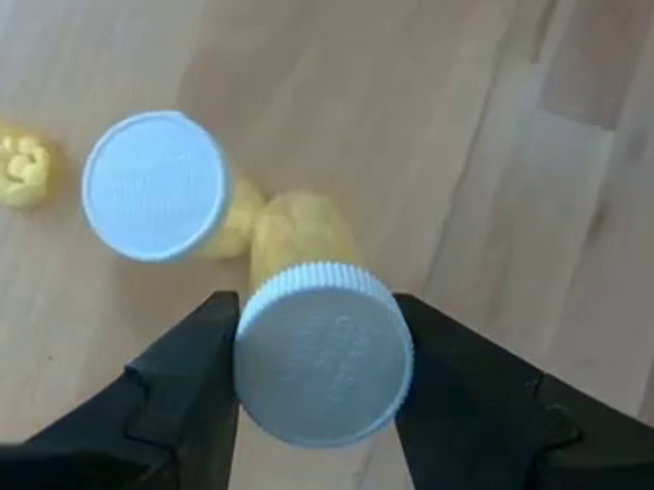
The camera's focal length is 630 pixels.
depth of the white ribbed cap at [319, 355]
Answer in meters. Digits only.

0.090

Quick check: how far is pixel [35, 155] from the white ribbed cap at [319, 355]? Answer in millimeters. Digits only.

115

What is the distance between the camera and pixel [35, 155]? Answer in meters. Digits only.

0.163

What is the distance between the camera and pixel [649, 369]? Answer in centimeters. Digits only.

29.9

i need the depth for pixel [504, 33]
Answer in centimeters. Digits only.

16.3

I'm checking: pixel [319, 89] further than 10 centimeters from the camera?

Yes

